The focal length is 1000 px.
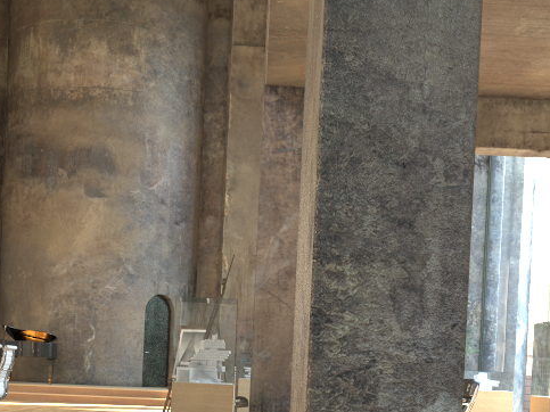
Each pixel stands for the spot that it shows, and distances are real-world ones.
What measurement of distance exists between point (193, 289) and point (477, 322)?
33.7ft

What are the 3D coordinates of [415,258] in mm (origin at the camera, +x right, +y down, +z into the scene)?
(396, 150, 2852)

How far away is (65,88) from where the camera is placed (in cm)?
2468

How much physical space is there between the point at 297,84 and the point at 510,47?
238cm

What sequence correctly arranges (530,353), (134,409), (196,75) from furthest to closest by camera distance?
(530,353) > (196,75) > (134,409)

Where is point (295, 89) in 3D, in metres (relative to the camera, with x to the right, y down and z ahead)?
(0.21, -1.19, 10.86)

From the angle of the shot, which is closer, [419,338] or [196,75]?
[419,338]

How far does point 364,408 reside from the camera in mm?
2782

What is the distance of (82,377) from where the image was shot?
77.1ft

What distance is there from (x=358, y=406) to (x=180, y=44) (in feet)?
77.1

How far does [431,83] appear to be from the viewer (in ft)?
9.62

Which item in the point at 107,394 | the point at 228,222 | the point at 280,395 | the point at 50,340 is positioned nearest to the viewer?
the point at 280,395

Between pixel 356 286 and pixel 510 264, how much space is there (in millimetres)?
26056

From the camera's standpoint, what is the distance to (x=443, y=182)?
2888 millimetres

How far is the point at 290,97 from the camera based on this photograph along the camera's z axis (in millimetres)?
10848

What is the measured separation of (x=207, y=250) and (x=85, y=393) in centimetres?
599

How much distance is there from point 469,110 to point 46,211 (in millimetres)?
22241

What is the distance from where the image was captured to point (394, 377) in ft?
9.17

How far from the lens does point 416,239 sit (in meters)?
2.86

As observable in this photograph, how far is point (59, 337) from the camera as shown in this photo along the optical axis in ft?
77.7

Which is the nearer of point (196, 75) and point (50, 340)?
point (50, 340)

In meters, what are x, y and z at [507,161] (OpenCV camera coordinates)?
(11.02, -2.06, 48.66)

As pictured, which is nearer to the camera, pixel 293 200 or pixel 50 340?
pixel 293 200
